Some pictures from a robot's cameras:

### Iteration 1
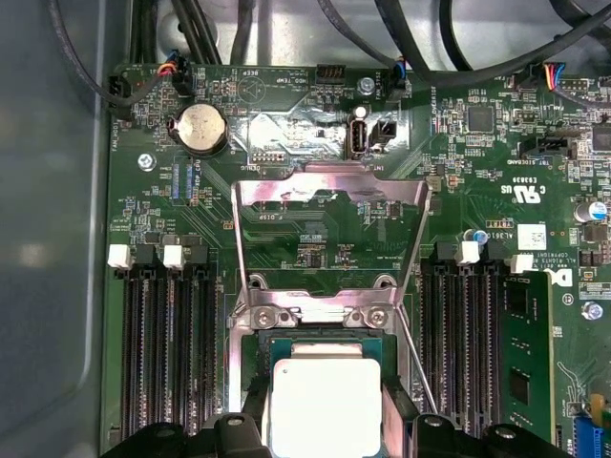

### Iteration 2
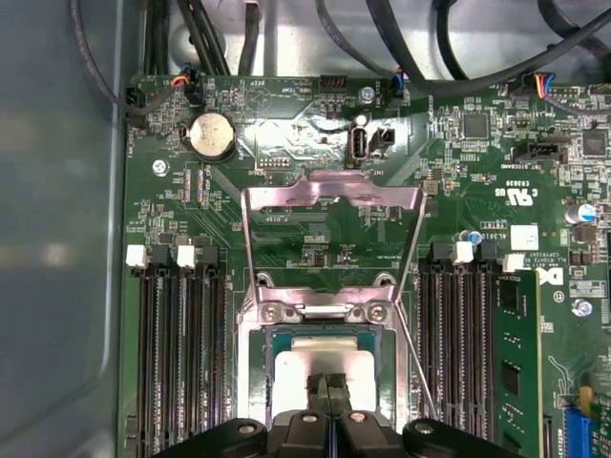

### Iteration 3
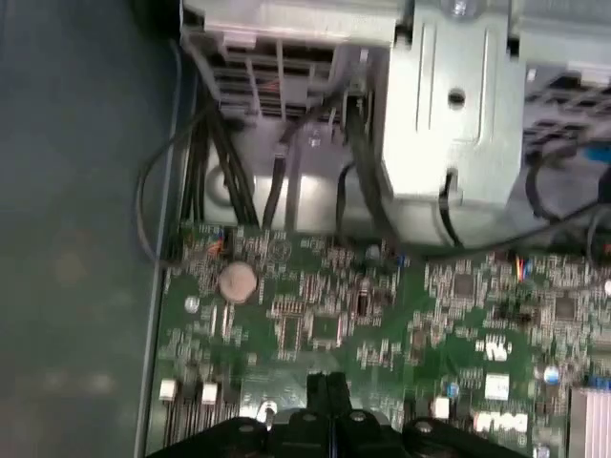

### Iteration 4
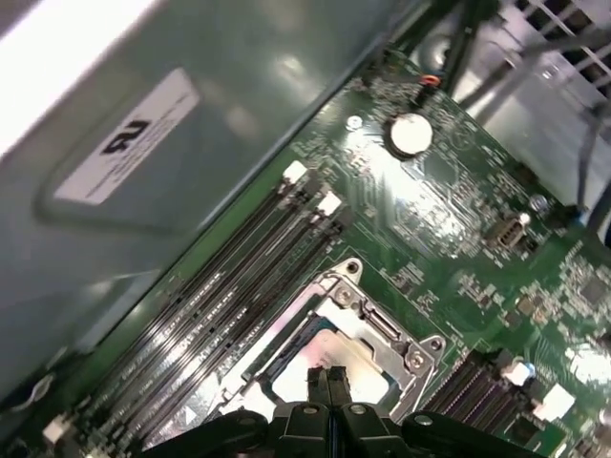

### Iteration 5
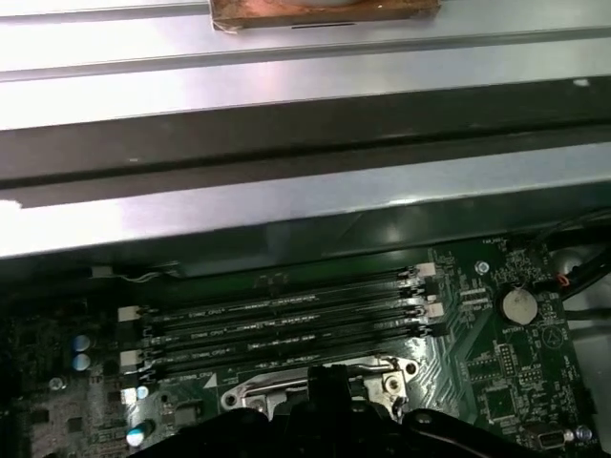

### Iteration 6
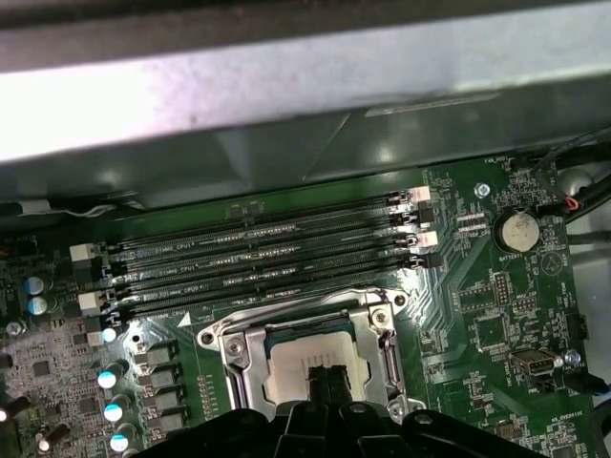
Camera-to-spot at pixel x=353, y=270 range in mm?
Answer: 183 mm.
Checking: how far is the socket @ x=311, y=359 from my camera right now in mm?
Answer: Roughly 175 mm from the viewpoint.
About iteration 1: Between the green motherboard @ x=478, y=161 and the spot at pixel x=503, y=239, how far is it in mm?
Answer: Roughly 36 mm in a straight line.
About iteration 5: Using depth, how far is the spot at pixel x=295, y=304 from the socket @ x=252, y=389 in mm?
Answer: 47 mm
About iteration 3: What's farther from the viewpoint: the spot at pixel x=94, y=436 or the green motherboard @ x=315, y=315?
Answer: the green motherboard @ x=315, y=315
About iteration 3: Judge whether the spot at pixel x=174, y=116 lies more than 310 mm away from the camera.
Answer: No
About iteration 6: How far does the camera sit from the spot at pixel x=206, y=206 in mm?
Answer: I'd estimate 176 mm.
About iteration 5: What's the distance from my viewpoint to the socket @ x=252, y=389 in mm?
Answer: 189 mm.
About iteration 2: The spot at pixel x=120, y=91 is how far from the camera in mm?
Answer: It's 169 mm away.
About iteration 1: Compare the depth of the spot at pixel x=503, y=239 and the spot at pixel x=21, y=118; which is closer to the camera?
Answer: It's the spot at pixel x=21, y=118.
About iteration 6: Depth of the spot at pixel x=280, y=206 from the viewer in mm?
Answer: It's 180 mm away.
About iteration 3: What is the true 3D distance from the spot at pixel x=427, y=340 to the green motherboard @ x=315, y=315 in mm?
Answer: Estimated: 62 mm.
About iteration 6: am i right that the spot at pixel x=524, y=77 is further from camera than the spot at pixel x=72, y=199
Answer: No
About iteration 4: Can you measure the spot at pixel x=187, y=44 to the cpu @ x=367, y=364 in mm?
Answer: Looks like 153 mm.
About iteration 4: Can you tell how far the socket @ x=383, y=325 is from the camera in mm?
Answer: 176 mm from the camera.
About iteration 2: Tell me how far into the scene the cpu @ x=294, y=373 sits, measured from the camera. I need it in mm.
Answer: It's about 160 mm away.
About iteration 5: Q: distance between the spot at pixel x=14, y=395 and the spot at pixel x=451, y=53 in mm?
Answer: About 329 mm.
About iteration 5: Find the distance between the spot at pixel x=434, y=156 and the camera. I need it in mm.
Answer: The depth is 61 mm.
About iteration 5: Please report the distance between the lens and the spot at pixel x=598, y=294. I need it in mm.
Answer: The camera is 235 mm from the spot at pixel x=598, y=294.
